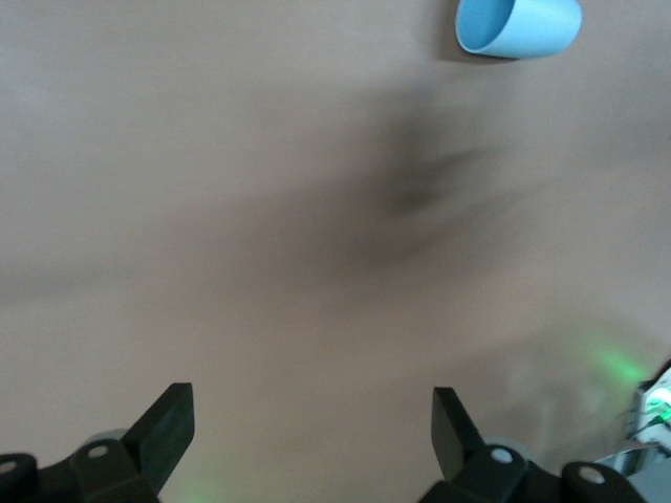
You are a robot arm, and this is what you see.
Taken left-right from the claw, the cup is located 18.1 centimetres right.
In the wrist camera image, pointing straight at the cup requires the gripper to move up.
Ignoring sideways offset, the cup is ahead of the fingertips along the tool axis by 24.3 centimetres.
